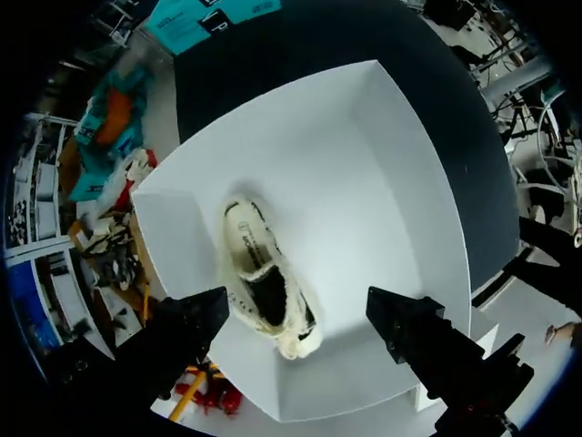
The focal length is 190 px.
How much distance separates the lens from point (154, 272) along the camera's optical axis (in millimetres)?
1118

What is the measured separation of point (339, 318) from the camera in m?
0.294

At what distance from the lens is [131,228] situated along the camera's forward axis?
1.045 meters

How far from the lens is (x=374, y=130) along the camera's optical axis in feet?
0.754

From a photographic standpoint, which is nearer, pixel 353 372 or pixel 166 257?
pixel 166 257

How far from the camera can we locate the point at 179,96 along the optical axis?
0.283 metres

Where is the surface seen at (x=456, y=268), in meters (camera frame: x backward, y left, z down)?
(-0.152, -0.175, 0.048)

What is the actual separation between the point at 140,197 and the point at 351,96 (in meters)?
0.282

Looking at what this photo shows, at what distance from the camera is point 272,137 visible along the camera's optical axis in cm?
23.9

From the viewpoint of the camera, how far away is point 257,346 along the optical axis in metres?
0.266

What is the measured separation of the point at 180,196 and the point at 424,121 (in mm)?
426

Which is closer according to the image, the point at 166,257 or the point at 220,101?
the point at 166,257

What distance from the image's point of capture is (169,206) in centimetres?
22.0

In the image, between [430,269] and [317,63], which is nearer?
[430,269]

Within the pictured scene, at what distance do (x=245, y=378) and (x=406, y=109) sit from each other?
14.51 inches

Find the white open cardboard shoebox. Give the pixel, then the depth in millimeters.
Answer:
(382, 181), 270 millimeters

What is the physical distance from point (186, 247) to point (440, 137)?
451mm

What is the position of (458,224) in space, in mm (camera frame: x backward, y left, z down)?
(-131, -149, 0)
